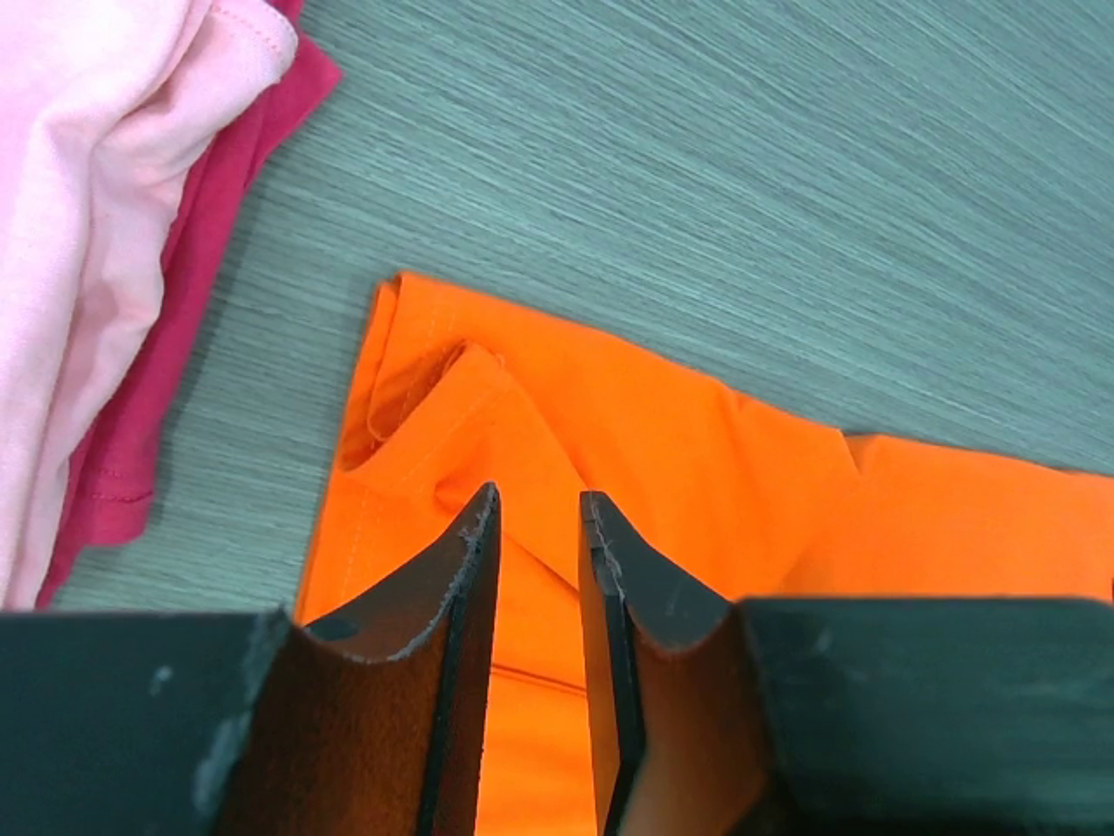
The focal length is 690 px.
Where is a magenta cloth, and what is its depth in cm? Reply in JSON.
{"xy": [110, 492], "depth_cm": 18.6}
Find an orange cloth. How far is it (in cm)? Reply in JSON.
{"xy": [477, 391], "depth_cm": 21.9}
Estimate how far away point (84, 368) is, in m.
0.172
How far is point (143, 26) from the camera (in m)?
0.160
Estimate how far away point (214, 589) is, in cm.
21.3
